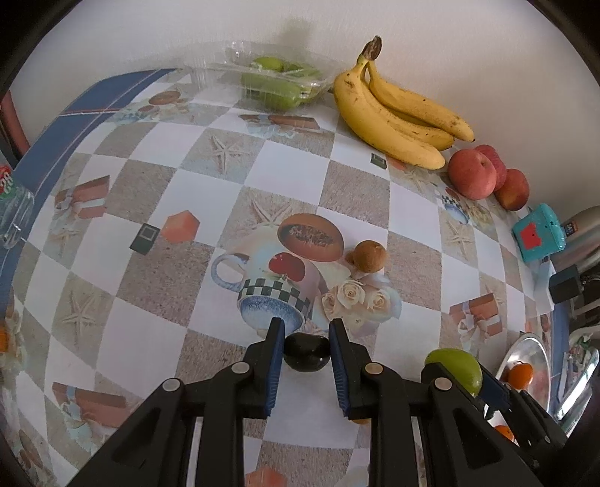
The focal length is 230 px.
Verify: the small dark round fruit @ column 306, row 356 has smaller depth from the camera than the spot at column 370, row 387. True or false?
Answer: false
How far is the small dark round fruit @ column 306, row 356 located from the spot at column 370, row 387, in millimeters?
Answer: 46
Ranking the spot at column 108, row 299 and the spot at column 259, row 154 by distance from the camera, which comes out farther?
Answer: spot at column 259, row 154
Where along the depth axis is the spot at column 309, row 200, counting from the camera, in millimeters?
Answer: 192
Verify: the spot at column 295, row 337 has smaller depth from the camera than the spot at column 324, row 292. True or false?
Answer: true
